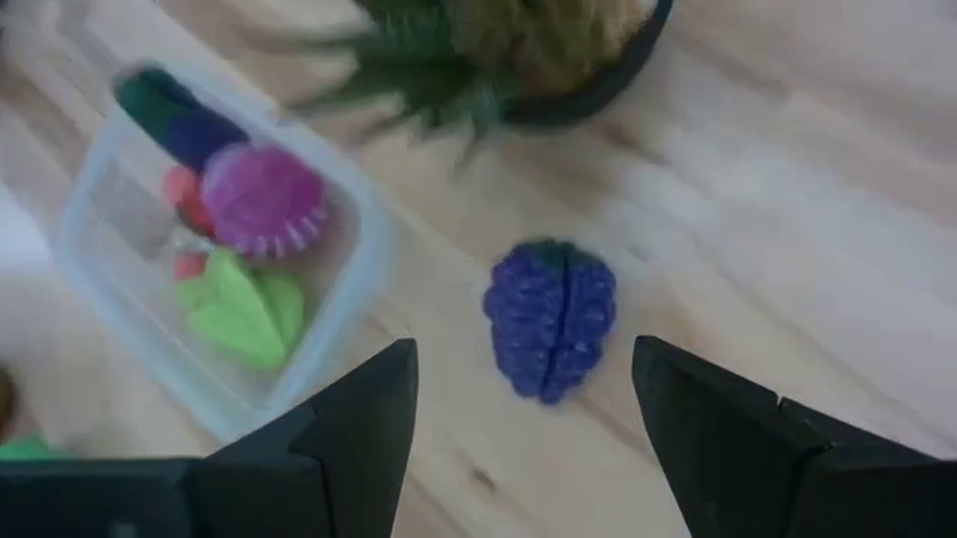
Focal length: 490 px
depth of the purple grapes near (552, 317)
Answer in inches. 6.5
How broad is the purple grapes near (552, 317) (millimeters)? 47
